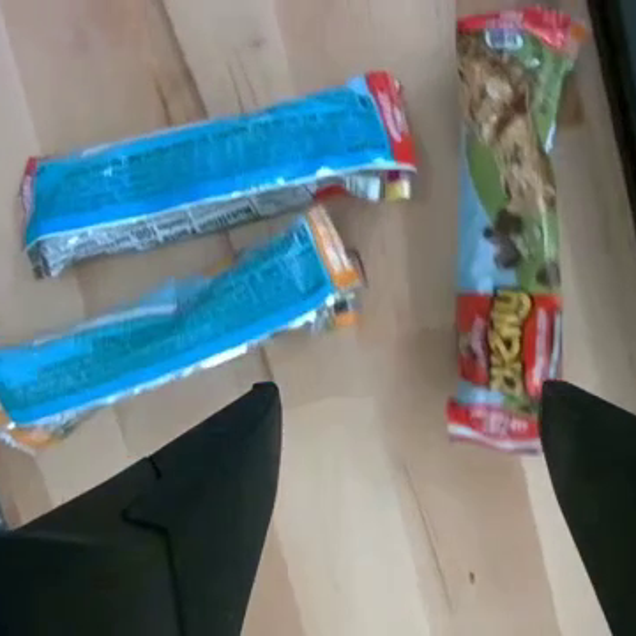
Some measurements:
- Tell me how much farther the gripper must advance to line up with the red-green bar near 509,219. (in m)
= 0.068
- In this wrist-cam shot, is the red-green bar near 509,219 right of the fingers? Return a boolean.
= true
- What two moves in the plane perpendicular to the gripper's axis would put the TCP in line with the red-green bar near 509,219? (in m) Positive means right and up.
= 0.029, 0.023
